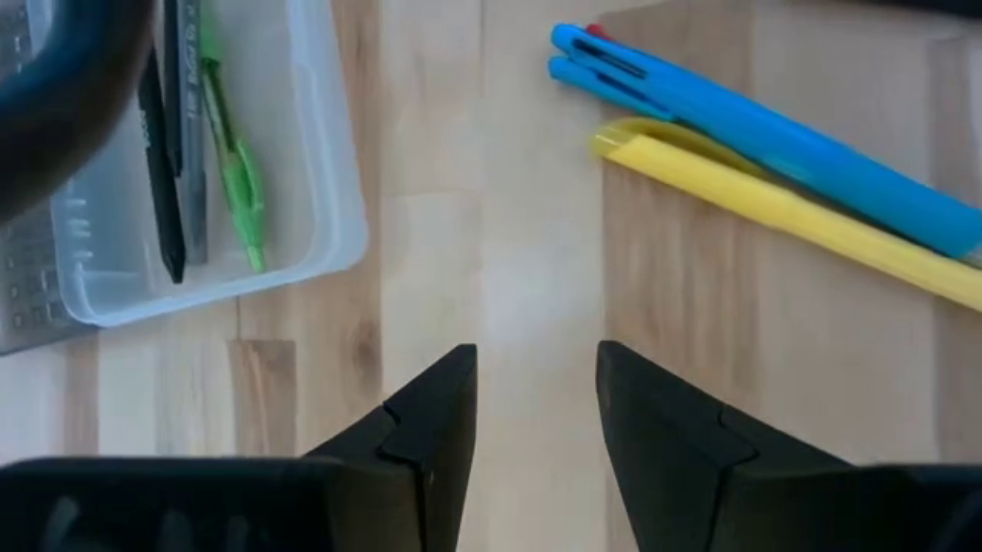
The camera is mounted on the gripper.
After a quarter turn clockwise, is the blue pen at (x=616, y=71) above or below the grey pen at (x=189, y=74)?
Below.
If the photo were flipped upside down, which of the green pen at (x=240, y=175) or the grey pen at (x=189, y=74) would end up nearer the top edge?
The green pen.
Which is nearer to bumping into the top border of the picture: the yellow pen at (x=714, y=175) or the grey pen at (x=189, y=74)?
The grey pen.
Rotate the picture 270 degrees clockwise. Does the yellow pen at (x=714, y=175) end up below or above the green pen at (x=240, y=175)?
Above.
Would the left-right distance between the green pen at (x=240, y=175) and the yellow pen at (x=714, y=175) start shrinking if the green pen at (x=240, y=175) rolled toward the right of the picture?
Yes.
